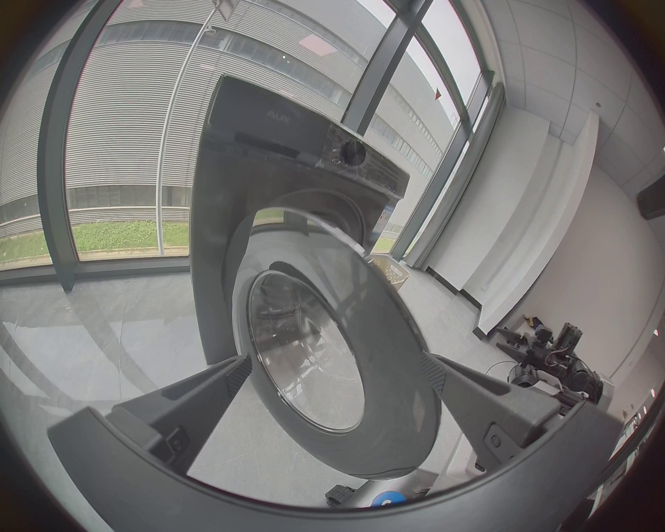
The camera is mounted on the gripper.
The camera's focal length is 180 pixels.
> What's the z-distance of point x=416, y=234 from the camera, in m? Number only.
2.196
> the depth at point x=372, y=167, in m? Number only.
0.417
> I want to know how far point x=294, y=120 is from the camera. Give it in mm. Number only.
253
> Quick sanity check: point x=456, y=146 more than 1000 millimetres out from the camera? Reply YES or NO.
YES
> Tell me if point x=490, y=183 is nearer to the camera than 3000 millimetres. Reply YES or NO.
YES
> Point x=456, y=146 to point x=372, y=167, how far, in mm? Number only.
2146
